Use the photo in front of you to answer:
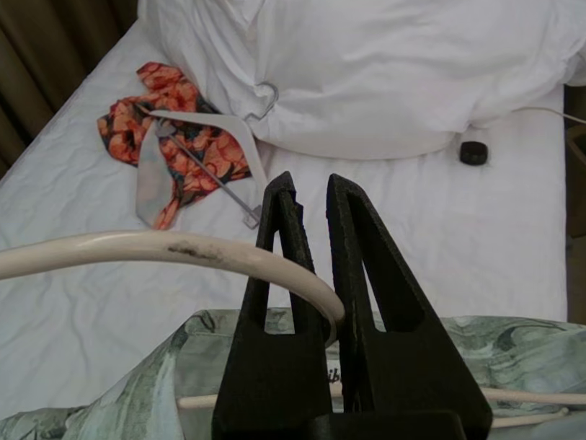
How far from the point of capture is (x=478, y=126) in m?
1.015

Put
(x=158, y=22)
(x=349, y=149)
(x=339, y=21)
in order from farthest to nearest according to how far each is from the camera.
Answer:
(x=158, y=22) > (x=349, y=149) > (x=339, y=21)

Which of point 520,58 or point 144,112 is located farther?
point 144,112

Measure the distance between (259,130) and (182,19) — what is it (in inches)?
14.15

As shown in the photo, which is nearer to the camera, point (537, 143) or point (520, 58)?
point (520, 58)

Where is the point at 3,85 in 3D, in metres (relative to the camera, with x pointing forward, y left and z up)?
(1.566, 1.013, 0.471)

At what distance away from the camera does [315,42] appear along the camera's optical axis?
0.865m

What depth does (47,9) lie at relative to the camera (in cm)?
167.3

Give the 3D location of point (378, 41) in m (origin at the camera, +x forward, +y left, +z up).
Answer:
(0.850, -0.156, 0.330)

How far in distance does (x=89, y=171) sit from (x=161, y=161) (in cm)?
17.6

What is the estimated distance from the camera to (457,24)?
85.4 cm

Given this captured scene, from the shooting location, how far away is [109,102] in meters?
1.143

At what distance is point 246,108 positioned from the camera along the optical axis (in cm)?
98.0

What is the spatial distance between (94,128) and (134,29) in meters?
0.395

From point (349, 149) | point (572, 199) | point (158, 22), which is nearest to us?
point (349, 149)

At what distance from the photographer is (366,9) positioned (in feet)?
2.754

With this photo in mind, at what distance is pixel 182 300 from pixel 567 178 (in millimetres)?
1200

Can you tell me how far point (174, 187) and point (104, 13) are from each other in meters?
1.353

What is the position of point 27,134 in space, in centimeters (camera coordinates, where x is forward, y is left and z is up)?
(171.5, 101.5, 32.6)

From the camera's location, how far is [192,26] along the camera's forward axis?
1051 millimetres

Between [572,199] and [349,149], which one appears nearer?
[349,149]

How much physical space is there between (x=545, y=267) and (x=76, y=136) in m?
1.041

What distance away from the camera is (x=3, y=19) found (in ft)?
5.002
